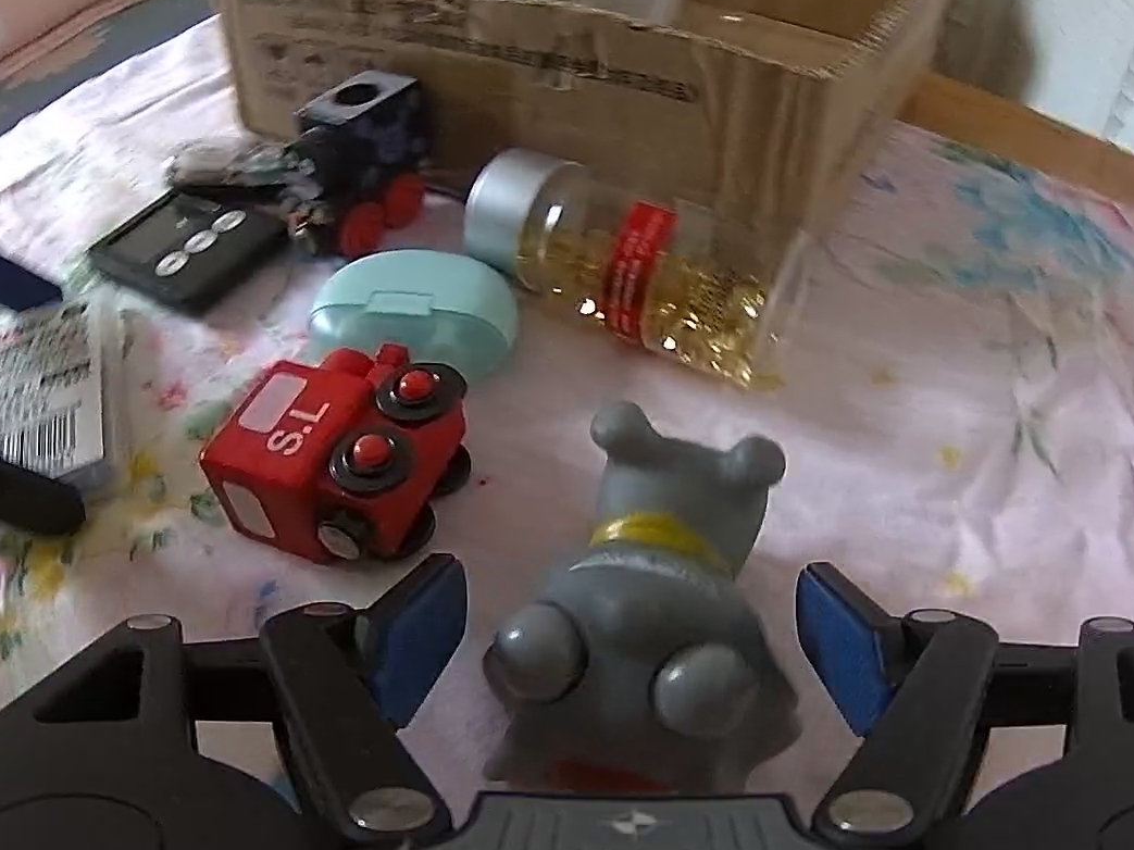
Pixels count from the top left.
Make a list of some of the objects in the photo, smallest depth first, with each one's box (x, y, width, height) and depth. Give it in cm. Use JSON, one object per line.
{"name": "gray bear figurine", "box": [485, 402, 314, 391], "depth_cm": 11.7}
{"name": "red toy block", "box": [200, 345, 272, 218], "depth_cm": 16.3}
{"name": "glitter bottle", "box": [464, 150, 341, 237], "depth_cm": 21.5}

